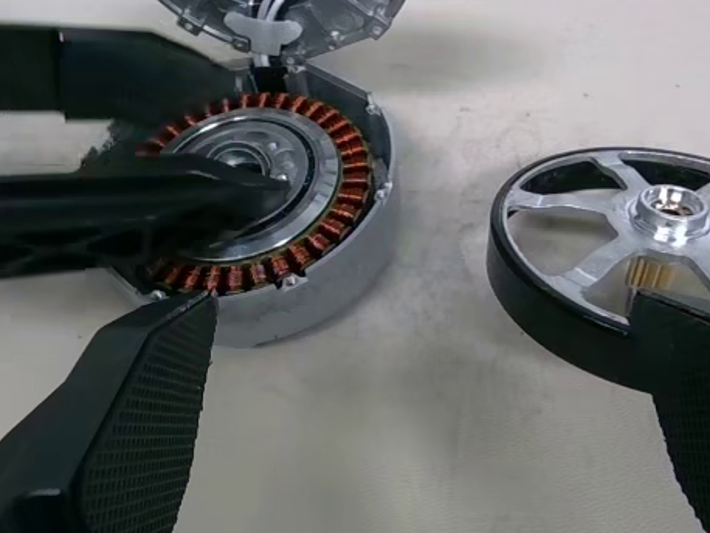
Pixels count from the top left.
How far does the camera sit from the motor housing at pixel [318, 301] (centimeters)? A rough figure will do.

Around 16 cm

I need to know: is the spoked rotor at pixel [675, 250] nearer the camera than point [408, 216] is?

Yes

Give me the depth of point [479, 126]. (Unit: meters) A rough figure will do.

Around 0.21 m

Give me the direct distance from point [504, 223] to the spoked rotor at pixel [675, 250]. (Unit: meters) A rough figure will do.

Around 0.04 m

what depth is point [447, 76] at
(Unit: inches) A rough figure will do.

Around 9 in

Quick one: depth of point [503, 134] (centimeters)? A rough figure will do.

Around 21 cm

